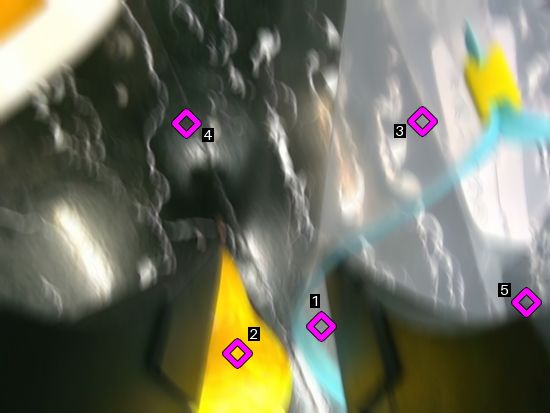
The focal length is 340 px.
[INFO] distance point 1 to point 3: 15.8 cm
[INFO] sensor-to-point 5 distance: 30.2 cm
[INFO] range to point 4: 18.1 cm
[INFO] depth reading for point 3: 22.8 cm
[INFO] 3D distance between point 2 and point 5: 28.5 cm
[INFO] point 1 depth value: 23.5 cm
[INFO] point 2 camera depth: 16.1 cm
